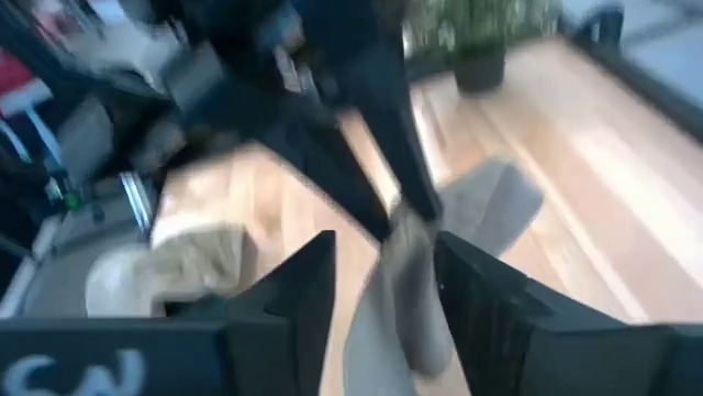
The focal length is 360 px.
Depth reading at pixel (226, 112)? 0.112 m.
In this photo, does pixel (354, 97) lie less than 0.06 m from the point the shot was taken from? No
Pixel (670, 127) is further than pixel (283, 65) by how much? My estimate is 0.272 m.
